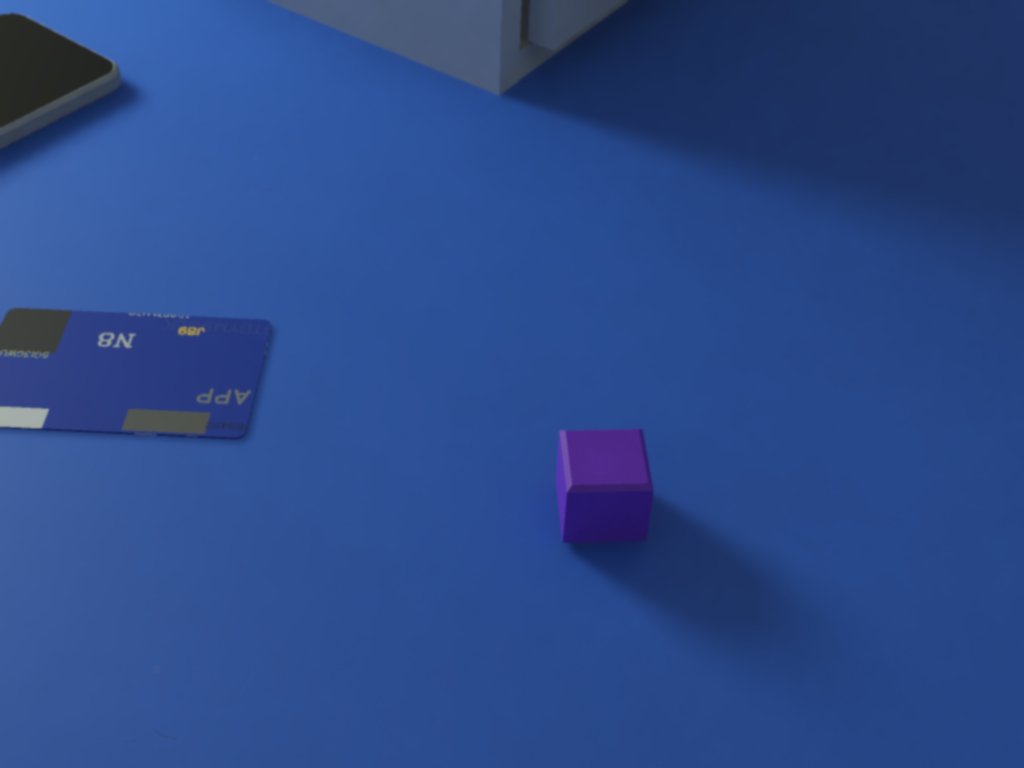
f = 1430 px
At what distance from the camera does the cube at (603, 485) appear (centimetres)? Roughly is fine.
Maybe 38 centimeters.

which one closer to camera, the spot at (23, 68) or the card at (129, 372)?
Closer: the card at (129, 372)

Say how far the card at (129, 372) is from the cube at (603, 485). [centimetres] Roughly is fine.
16 centimeters or so.

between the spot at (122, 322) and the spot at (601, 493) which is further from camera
Farther: the spot at (122, 322)

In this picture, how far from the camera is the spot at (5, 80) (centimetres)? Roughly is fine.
Close to 55 centimeters.

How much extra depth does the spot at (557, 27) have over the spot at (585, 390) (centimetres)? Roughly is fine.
Depth difference is 12 centimeters.

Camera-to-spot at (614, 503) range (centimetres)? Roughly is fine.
Its depth is about 39 centimeters.

